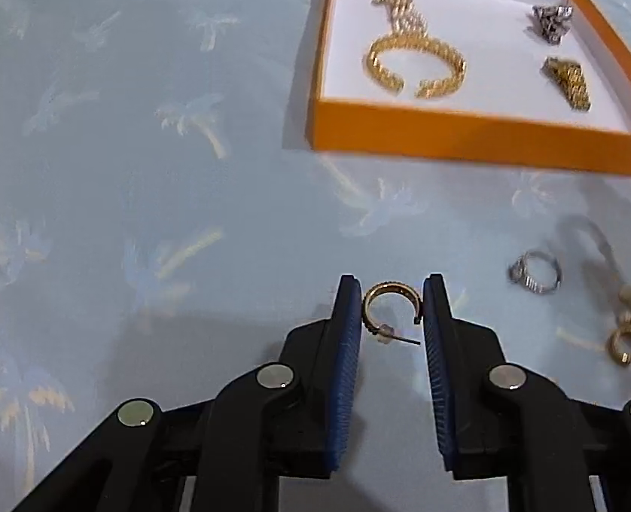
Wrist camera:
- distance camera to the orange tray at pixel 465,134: 0.198 metres
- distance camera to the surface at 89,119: 0.223 metres
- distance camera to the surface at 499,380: 0.076 metres
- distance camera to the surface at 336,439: 0.072 metres
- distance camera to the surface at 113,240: 0.184 metres
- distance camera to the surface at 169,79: 0.244 metres
